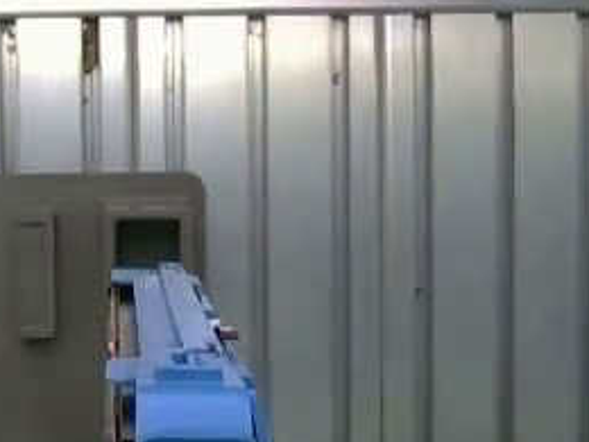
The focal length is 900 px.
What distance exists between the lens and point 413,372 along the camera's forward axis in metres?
0.464

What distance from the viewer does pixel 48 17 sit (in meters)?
0.416

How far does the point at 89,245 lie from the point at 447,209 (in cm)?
17.5

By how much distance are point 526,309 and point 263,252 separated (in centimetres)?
13.2

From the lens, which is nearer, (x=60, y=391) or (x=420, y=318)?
(x=60, y=391)

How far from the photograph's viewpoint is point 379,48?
1.471 ft

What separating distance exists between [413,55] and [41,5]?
0.182m

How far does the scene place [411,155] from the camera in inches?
17.86

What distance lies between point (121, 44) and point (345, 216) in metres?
0.137

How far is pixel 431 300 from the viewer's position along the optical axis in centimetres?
46.2

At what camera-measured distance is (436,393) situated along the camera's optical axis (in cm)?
46.7

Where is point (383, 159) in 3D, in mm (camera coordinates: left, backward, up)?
(-42, -452, 30)

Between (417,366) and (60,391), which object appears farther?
(417,366)

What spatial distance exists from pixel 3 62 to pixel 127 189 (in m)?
0.087

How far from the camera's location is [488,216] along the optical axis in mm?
463

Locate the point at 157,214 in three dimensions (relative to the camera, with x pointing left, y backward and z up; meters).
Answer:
(0.060, -0.392, 0.003)

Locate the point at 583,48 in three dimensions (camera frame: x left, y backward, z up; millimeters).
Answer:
(-139, -466, 85)

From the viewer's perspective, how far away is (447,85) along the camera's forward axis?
1.488 feet

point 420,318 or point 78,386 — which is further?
point 420,318

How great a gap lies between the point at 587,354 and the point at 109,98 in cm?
26.6

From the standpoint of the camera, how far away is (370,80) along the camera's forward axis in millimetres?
446
